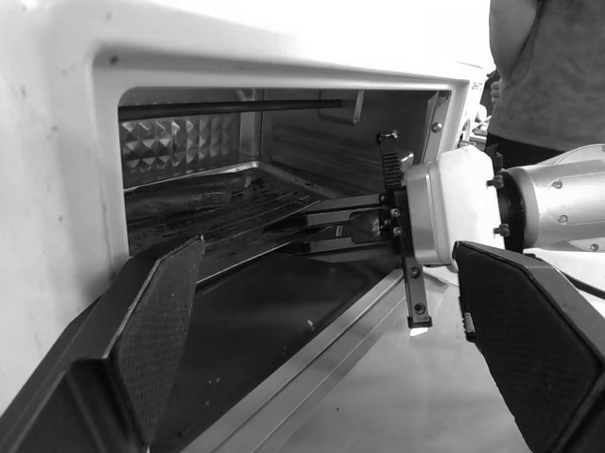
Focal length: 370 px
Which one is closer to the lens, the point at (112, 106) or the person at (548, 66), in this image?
point at (112, 106)

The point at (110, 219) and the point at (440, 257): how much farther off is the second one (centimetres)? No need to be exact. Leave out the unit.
8

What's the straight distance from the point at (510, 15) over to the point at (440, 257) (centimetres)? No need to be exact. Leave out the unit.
96

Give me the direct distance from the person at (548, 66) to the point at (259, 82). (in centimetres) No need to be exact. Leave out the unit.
100

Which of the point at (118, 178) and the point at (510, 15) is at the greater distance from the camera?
point at (510, 15)

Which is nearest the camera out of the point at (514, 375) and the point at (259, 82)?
point at (514, 375)

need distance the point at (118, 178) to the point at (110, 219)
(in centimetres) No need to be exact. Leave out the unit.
1

